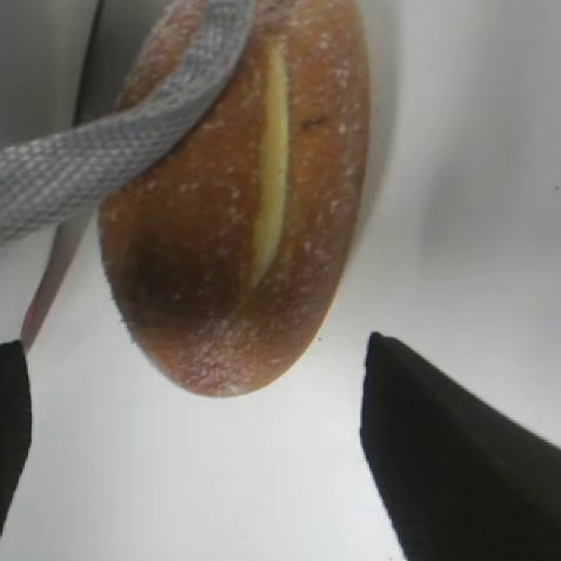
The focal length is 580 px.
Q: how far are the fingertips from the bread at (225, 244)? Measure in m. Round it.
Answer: 0.03 meters.
